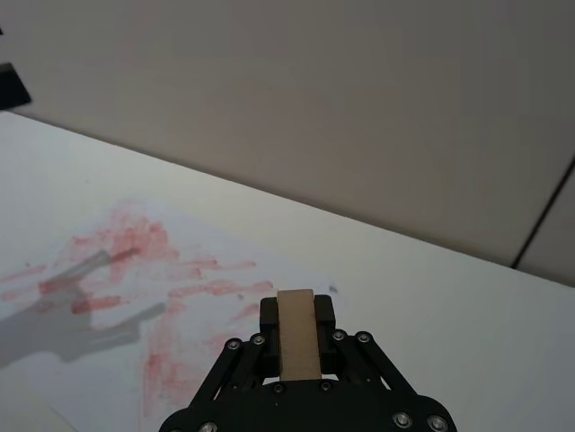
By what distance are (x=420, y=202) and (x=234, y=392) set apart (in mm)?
313

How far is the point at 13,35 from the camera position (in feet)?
1.62

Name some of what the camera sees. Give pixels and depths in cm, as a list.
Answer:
- small light-brown wooden block (296, 335): 14.9 cm

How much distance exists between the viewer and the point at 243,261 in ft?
1.16

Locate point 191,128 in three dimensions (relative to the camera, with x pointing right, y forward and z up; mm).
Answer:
(-126, 456, 113)

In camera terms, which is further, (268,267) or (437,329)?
(268,267)

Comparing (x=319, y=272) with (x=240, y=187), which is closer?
(x=319, y=272)

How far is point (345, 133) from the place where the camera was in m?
0.37

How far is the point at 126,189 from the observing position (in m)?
0.44

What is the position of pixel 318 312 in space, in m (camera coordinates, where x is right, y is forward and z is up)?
(0.013, 0.153, -0.042)

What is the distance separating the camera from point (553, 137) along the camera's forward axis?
292 mm

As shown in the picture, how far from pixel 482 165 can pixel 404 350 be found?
184mm

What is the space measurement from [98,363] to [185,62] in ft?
1.06

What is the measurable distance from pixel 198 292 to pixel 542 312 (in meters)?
0.31

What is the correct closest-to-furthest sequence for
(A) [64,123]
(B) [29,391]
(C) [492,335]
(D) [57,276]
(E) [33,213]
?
(B) [29,391] < (C) [492,335] < (D) [57,276] < (E) [33,213] < (A) [64,123]

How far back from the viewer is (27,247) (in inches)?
14.37

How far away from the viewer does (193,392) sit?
259 millimetres

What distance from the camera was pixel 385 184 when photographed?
14.99 inches
